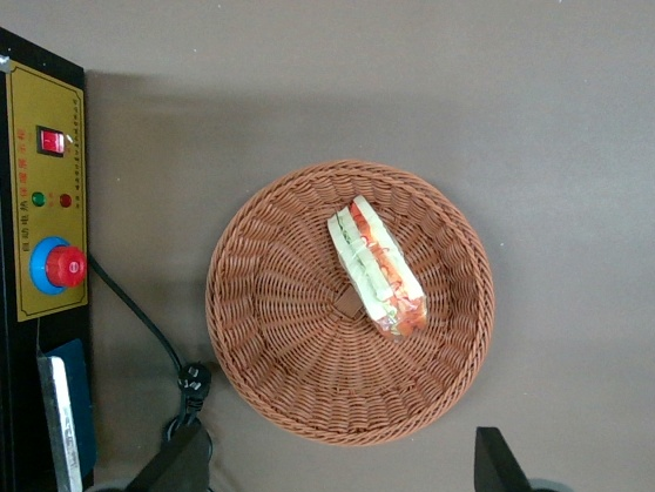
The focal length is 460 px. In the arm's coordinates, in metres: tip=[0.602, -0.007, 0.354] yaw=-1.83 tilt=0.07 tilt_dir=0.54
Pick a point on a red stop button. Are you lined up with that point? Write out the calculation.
Red stop button: pixel (67, 267)
Where the gripper would land: (375, 319)
Error right in the picture ≈ -0.306 m
Error up in the picture ≈ 0.043 m
Picture right, in the arm's axes = (cos(yaw), sin(yaw)) = (cos(-1.83), sin(-1.83)) = (-0.256, -0.967)
Picture up, in the arm's axes = (-sin(yaw), cos(yaw)) = (0.967, -0.256)
Move = error right × picture right + error up × picture up = -0.306 × (-0.256, -0.967) + 0.043 × (0.967, -0.256) = (0.120, 0.285) m
Goal = tip + move = (0.602, -0.007) + (0.120, 0.285) = (0.722, 0.278) m
Distance to move = √(0.120² + 0.285²) = 0.309 m
Lined up (within 0.02 m)? 0.309 ≥ 0.02, so no
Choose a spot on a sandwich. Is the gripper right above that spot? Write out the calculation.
Sandwich: pixel (378, 269)
Where the gripper would land: (375, 319)
Error right in the picture ≈ 0.002 m
Error up in the picture ≈ 0.040 m
Picture right, in the arm's axes = (cos(yaw), sin(yaw)) = (cos(-1.83), sin(-1.83)) = (-0.256, -0.967)
Picture up, in the arm's axes = (-sin(yaw), cos(yaw)) = (0.967, -0.256)
Move = error right × picture right + error up × picture up = 0.002 × (-0.256, -0.967) + 0.040 × (0.967, -0.256) = (0.038, -0.012) m
Goal = tip + move = (0.602, -0.007) + (0.038, -0.012) = (0.640, -0.019) m
Distance to move = √(0.038² + (-0.012)²) = 0.040 m
Lined up (within 0.02 m)? 0.040 ≥ 0.02, so no
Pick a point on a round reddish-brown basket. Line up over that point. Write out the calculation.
Round reddish-brown basket: pixel (269, 352)
Where the gripper would land: (375, 319)
Error right in the picture ≈ -0.127 m
Error up in the picture ≈ -0.061 m
Picture right, in the arm's axes = (cos(yaw), sin(yaw)) = (cos(-1.83), sin(-1.83)) = (-0.256, -0.967)
Picture up, in the arm's axes = (-sin(yaw), cos(yaw)) = (0.967, -0.256)
Move = error right × picture right + error up × picture up = -0.127 × (-0.256, -0.967) + (-0.061) × (0.967, -0.256) = (-0.026, 0.138) m
Goal = tip + move = (0.602, -0.007) + (-0.026, 0.138) = (0.576, 0.131) m
Distance to move = √((-0.026)² + 0.138²) = 0.140 m
Lined up before moving (within 0.02 m)? 0.140 ≥ 0.02, so no
